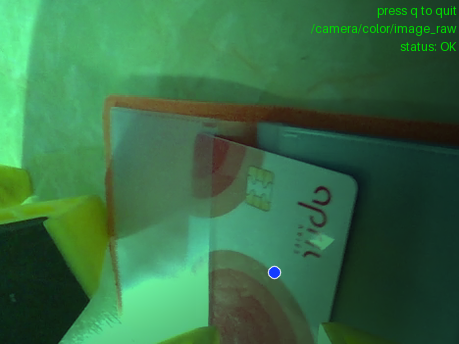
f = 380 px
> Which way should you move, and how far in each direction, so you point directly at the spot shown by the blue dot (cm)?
You'd go 0.2 cm to the right and 0.2 cm up.
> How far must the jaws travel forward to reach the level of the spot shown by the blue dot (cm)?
About 2.6 cm, forward only.
